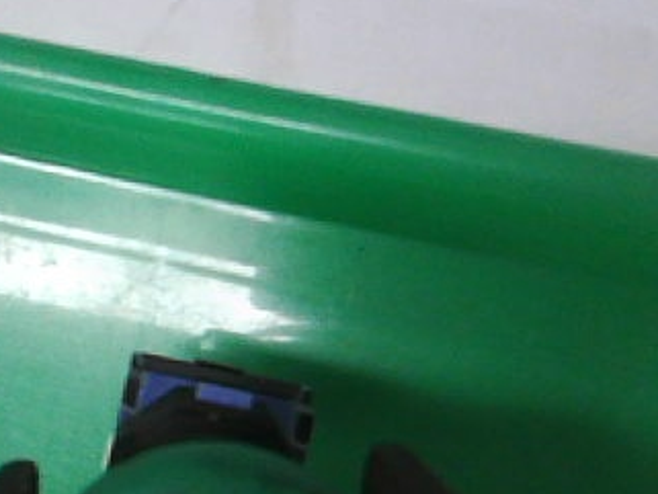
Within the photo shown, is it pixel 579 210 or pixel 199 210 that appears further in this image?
pixel 199 210

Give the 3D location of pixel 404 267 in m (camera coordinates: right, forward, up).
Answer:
(0.015, 0.201, -0.004)

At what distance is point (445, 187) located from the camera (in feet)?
0.585

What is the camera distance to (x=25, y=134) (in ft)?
0.632

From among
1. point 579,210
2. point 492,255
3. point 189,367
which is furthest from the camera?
point 492,255

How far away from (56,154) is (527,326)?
0.098m

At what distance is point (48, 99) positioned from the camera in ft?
0.587

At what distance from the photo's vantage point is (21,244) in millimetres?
203

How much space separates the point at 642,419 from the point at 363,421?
0.051m

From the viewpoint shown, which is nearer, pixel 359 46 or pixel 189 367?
pixel 189 367

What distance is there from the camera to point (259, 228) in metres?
0.202

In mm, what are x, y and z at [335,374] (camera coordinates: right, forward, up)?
(1, 202, -25)

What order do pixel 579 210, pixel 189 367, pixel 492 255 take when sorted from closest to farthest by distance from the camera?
pixel 189 367 → pixel 579 210 → pixel 492 255

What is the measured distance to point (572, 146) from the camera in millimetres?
175

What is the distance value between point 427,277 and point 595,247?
0.104 feet

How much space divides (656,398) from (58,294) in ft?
0.386

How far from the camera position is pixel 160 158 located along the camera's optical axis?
190 millimetres

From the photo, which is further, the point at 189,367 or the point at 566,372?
the point at 566,372

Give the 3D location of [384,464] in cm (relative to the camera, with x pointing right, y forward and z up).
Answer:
(0.6, 10.9, -2.3)

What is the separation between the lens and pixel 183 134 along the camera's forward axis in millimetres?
180

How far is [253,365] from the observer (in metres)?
0.202

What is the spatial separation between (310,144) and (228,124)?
0.049 ft

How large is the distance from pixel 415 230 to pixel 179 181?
0.047 m
